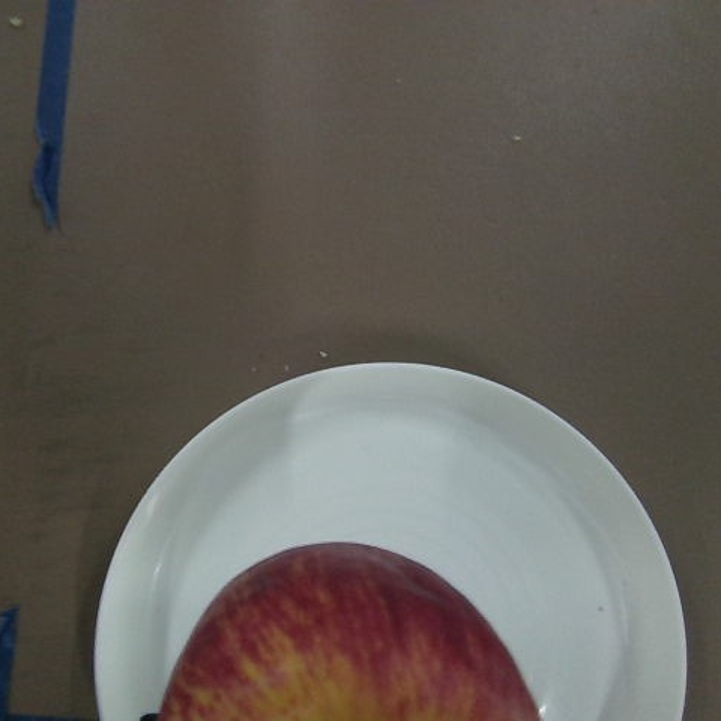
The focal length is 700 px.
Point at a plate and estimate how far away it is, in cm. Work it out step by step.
Position in the image: (431, 464)
Opposite edges: (120, 542), (660, 542)
Size in pixels = 660 − 120 = 540 px
Actual size ≈ 16.9 cm
Depth = focal length × actual size ÷ size in pixels = 700 × 16.9 ÷ 540 = 21.9 cm
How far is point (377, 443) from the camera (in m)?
0.231
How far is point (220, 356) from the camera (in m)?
0.239
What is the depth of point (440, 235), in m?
0.243
